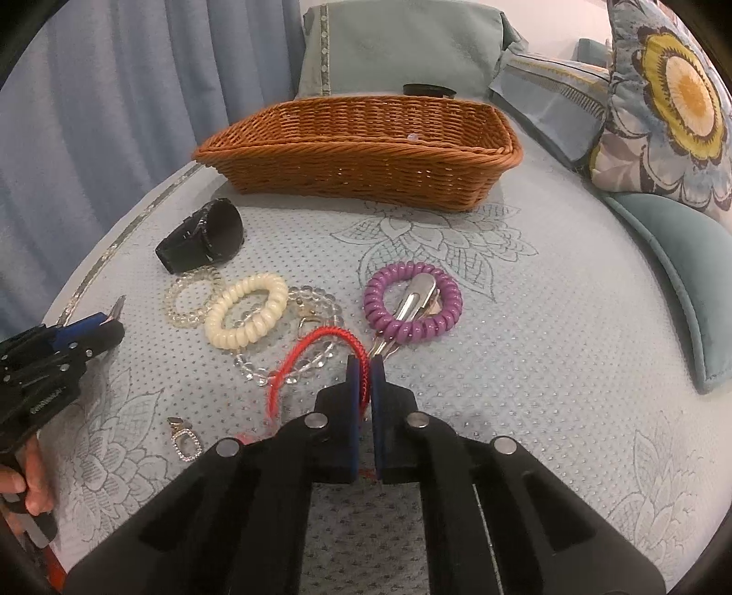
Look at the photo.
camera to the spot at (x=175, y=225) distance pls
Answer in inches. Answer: 9.6 inches.
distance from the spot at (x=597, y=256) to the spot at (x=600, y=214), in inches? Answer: 4.5 inches.
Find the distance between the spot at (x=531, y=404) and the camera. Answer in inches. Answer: 4.3 inches.
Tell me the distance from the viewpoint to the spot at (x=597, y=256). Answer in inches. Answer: 7.2 inches.
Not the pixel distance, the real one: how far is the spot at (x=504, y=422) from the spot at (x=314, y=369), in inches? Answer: 3.6 inches.
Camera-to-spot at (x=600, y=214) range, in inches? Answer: 9.3 inches.
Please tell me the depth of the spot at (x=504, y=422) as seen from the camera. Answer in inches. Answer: 4.2 inches.
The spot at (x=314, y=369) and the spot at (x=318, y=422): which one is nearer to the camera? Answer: The spot at (x=318, y=422).
